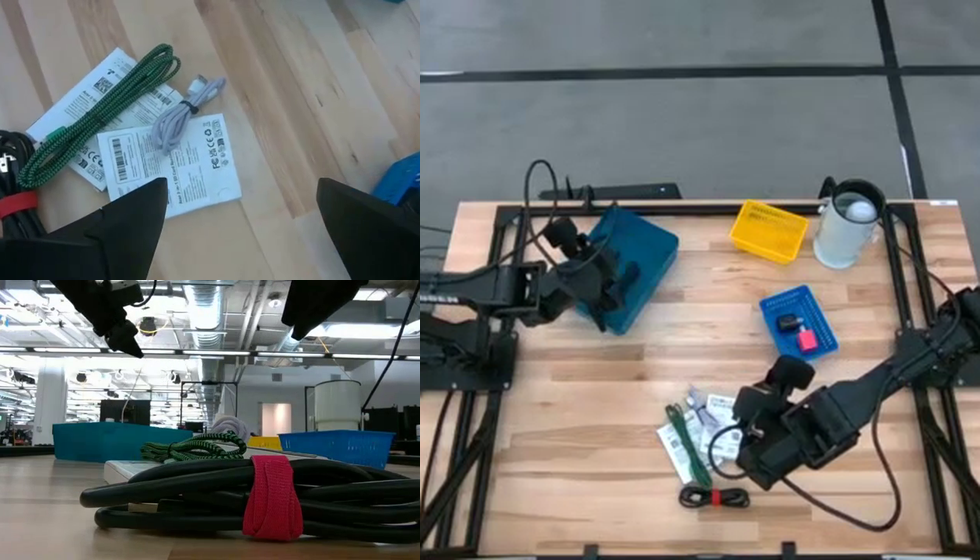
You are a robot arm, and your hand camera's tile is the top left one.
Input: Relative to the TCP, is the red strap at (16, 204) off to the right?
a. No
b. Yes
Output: a
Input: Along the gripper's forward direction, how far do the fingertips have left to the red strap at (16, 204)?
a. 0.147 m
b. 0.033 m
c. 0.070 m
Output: c
